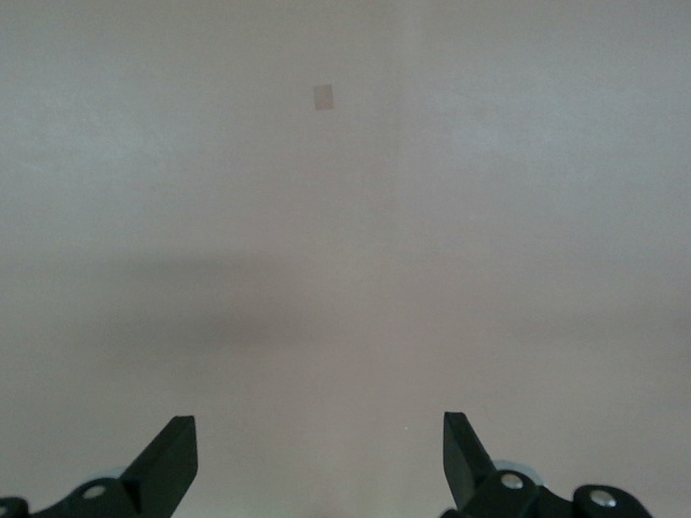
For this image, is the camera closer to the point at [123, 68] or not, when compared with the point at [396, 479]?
yep
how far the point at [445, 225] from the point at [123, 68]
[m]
about 0.455 m
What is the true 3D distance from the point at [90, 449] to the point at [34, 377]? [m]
about 0.136 m
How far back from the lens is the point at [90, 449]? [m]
about 0.628 m
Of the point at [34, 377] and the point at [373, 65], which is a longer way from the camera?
the point at [34, 377]
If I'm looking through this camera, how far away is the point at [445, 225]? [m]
about 0.555 m
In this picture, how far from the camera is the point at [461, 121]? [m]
about 0.528 m
